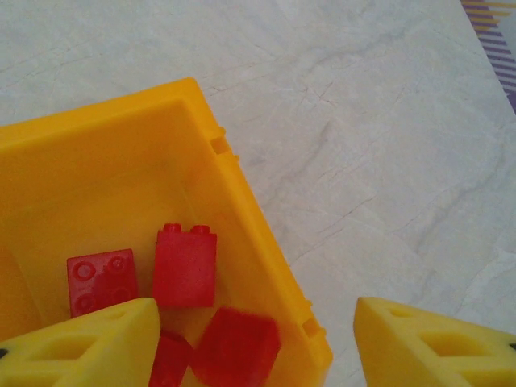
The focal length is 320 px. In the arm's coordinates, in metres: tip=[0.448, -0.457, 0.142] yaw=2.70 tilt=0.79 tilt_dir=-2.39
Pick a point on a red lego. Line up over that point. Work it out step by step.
Red lego: at (238, 347)
Going straight down, the gripper lands at: (202, 300)
Error right in the image ≈ 0.015 m
Error up in the image ≈ -0.020 m
Image right, in the arm's axes = (cos(yaw), sin(yaw)) = (cos(2.70), sin(2.70)) = (-0.904, 0.427)
Image up, in the arm's axes = (-sin(yaw), cos(yaw)) = (-0.427, -0.904)
Move = error right · image right + error up · image up = 0.015 · (-0.904, 0.427) + (-0.020) · (-0.427, -0.904) = (-0.005, 0.024) m
New position = tip + move = (0.448, -0.457) + (-0.005, 0.024) = (0.443, -0.433) m
Length of the move = √((-0.005)² + 0.024²) = 0.025 m
Lined up before the move (within 0.02 m)? 0.025 ≥ 0.02, so no
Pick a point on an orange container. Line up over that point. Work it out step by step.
Orange container: at (235, 178)
Going straight down, the gripper lands at: (202, 300)
Error right in the image ≈ 0.003 m
Error up in the image ≈ 0.054 m
Image right, in the arm's axes = (cos(yaw), sin(yaw)) = (cos(2.70), sin(2.70)) = (-0.904, 0.427)
Image up, in the arm's axes = (-sin(yaw), cos(yaw)) = (-0.427, -0.904)
Move = error right · image right + error up · image up = 0.003 · (-0.904, 0.427) + 0.054 · (-0.427, -0.904) = (-0.026, -0.048) m
New position = tip + move = (0.448, -0.457) + (-0.026, -0.048) = (0.422, -0.505) m
Length of the move = √((-0.026)² + (-0.048)²) = 0.055 m
Lined up before the move (within 0.02 m)? 0.055 ≥ 0.02, so no
